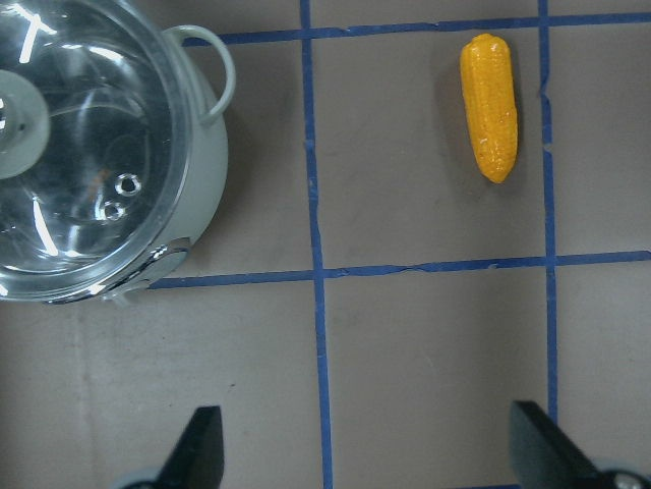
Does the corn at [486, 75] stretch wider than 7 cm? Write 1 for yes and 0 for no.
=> 0
